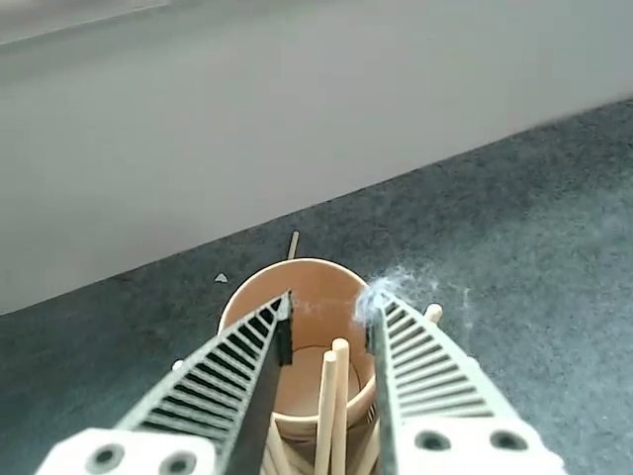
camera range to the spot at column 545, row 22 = 0.42 metres
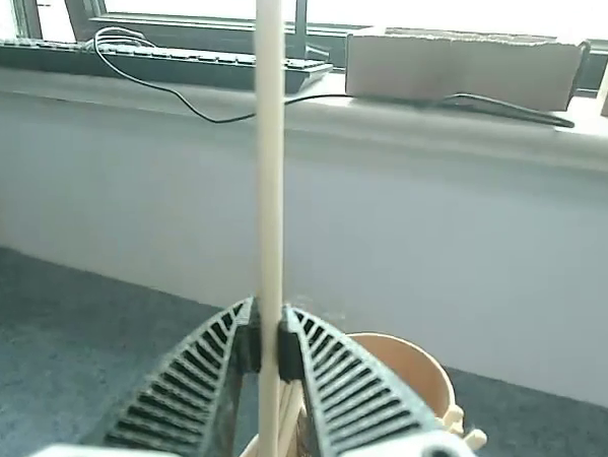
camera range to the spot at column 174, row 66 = 0.51 metres
